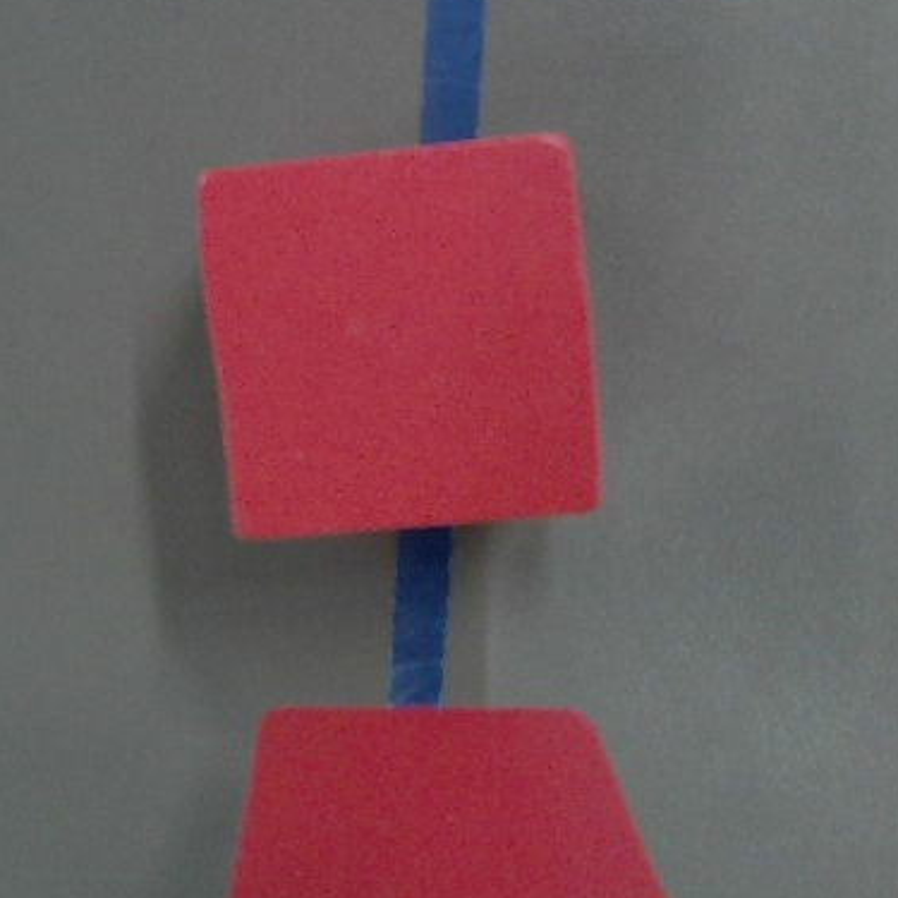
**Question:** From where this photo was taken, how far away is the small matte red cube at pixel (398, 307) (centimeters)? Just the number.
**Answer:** 14.6

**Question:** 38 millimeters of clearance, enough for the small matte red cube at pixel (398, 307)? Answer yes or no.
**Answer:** no

